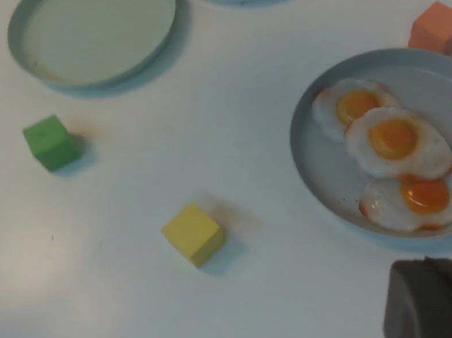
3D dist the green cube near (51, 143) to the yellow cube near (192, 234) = 16.6 centimeters
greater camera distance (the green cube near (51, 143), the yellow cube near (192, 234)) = the green cube
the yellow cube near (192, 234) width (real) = 4.5 centimeters
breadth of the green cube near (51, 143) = 3.8 centimeters
